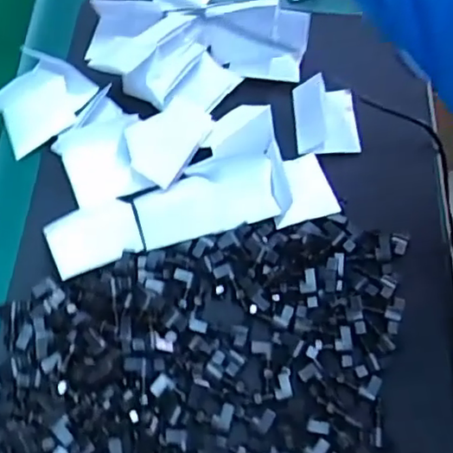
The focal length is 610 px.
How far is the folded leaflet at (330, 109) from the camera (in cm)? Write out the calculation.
Edges: (320, 74), (320, 154)
Actual size ~ 6.4 cm
Size in pixels = 154 - 74 = 80 px
Distance from the camera = focal length * actual size / size in pixels = 610 * 6.4 / 80 = 48.8 cm
